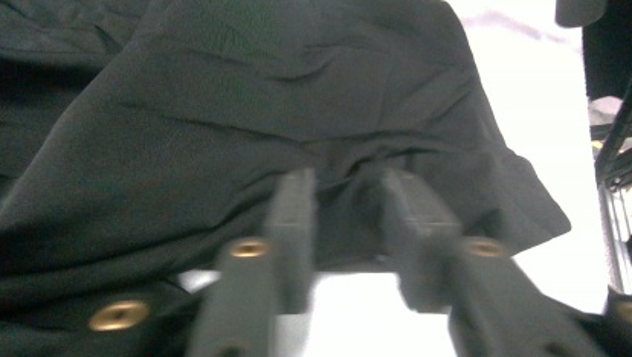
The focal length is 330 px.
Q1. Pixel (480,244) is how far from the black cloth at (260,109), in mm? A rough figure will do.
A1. About 108mm

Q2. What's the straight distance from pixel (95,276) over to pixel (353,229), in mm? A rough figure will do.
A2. About 77mm

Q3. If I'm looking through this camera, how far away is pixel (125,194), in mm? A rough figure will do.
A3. About 99mm

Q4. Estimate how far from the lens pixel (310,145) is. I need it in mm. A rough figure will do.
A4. About 145mm

